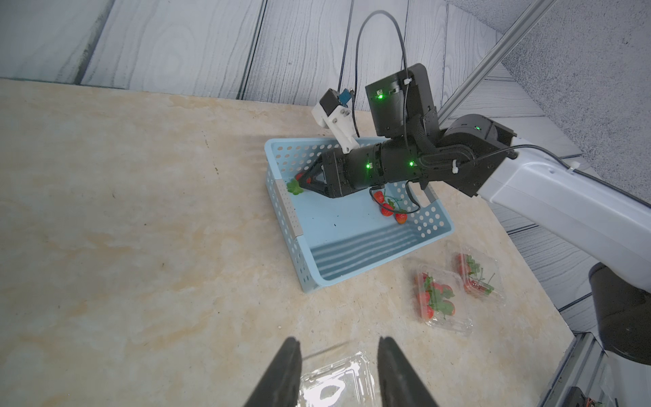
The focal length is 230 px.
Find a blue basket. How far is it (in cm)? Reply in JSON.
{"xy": [342, 239], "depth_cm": 39.1}
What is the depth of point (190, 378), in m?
0.24
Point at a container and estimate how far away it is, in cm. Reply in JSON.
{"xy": [444, 311], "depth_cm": 38.0}
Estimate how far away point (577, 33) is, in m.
0.53
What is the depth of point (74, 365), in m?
0.21
